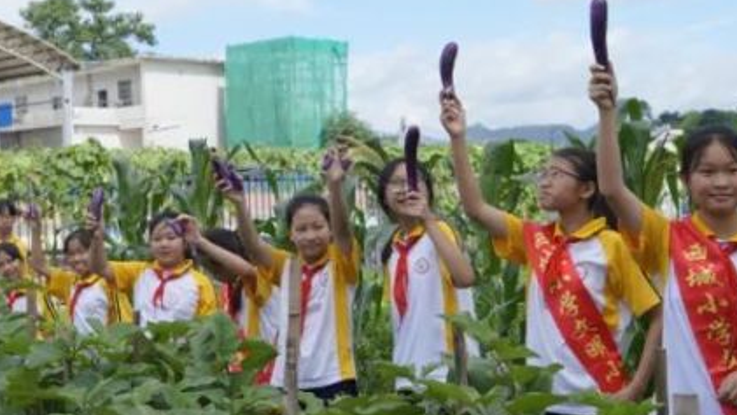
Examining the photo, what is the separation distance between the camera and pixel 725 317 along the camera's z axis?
3.79 m

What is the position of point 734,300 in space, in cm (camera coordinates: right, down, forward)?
(101, 26, 380)

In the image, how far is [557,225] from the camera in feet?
14.2

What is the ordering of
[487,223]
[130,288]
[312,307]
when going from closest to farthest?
1. [487,223]
2. [312,307]
3. [130,288]

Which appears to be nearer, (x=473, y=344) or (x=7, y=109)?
(x=473, y=344)

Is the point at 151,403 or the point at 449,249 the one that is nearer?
the point at 151,403

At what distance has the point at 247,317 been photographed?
571cm

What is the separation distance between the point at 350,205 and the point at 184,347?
2.87 metres

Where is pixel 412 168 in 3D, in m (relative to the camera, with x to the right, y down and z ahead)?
(0.12, -0.11, 3.89)

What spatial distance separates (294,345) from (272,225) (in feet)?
16.1

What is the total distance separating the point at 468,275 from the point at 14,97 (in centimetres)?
3867

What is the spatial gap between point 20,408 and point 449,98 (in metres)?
1.49

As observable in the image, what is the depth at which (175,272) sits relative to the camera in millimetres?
6351

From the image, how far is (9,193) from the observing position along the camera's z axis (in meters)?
13.5

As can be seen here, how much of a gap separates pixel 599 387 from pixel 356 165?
3.23 metres

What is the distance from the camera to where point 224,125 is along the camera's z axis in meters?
39.4

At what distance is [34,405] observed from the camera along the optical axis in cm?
344

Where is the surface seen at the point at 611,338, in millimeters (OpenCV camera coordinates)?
(742, 402, 4177)

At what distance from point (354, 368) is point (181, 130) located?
3342 centimetres

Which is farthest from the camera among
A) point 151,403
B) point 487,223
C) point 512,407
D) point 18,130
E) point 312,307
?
point 18,130

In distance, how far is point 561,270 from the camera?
13.8ft

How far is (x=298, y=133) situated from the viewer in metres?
36.1
